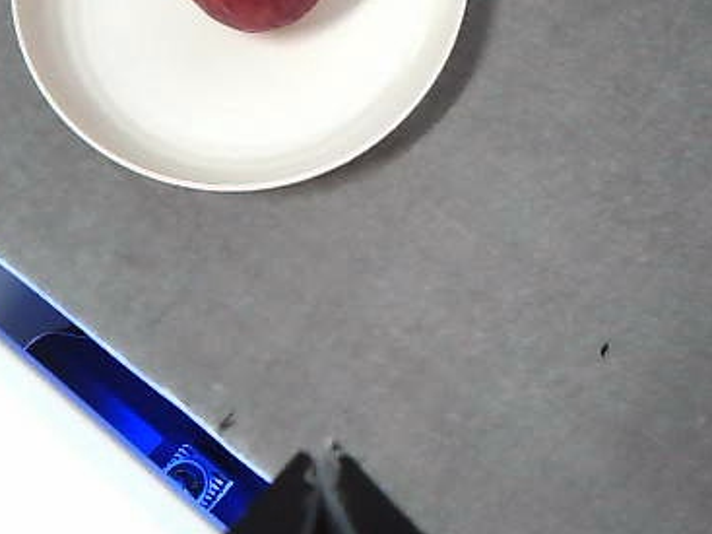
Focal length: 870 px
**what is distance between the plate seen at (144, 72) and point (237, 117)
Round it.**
5 cm

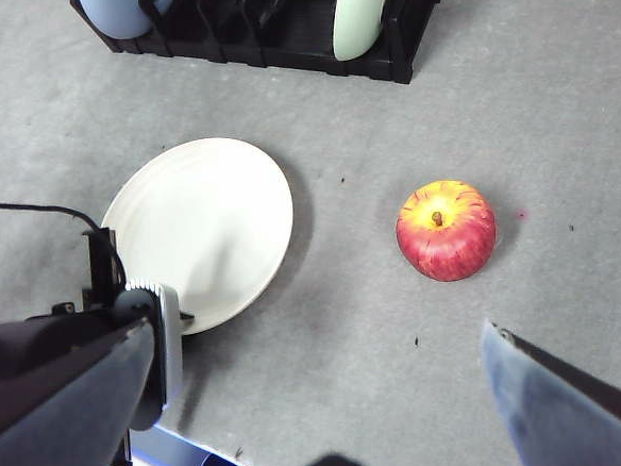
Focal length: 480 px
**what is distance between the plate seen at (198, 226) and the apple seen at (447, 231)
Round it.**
25 cm

